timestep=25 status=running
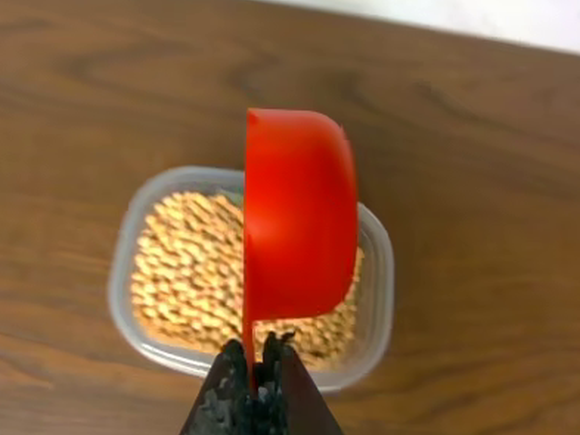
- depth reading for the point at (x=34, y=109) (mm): 360
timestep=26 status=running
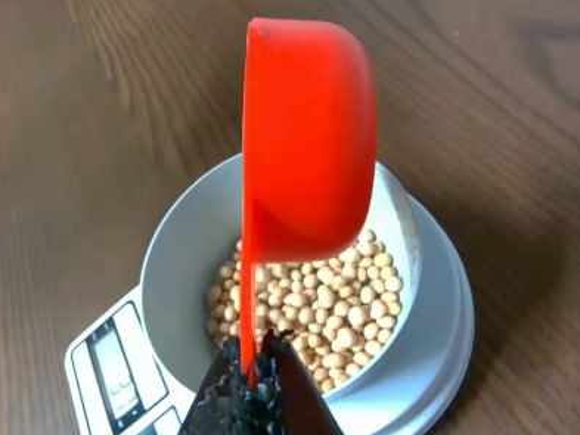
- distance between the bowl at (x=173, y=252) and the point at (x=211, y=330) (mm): 41
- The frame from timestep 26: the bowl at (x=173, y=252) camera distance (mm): 226
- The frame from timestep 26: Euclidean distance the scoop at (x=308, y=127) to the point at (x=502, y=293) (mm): 185
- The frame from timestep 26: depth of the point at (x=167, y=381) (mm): 252
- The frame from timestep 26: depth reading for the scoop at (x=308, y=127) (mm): 99
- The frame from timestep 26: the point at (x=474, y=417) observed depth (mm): 221
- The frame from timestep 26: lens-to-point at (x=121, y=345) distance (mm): 276
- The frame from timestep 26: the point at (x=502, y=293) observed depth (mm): 245
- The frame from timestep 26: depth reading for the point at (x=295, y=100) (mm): 99
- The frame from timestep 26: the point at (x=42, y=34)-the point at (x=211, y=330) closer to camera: point at (x=211, y=330)
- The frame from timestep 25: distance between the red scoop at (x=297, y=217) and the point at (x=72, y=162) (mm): 307
